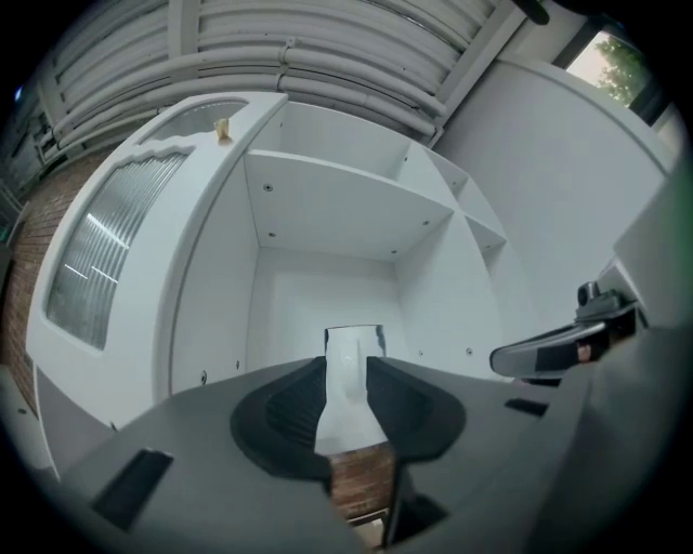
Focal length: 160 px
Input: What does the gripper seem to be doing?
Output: Putting a white cup in a cabinet, or taking it out
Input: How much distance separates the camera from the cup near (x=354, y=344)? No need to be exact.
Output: 6 inches.
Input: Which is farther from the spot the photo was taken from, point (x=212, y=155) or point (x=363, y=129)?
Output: Point (x=363, y=129).
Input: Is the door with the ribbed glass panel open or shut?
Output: The door is swung open.
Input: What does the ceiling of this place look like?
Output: It is a white, ridged ceiling with pipes running along it.
